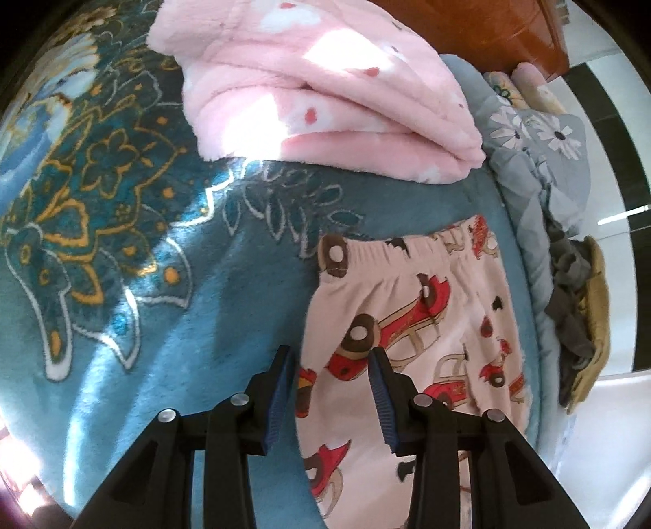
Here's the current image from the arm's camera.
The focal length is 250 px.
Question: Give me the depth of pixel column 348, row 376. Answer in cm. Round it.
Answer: It's roughly 11cm from the lens.

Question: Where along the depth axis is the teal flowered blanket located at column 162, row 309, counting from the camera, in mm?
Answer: Approximately 85mm.

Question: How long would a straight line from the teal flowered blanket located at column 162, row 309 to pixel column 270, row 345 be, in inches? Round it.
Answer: I'd say 2in.

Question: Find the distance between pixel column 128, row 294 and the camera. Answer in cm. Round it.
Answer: It's roughly 8cm from the lens.

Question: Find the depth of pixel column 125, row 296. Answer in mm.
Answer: Maybe 78mm.

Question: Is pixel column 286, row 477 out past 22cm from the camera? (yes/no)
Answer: No

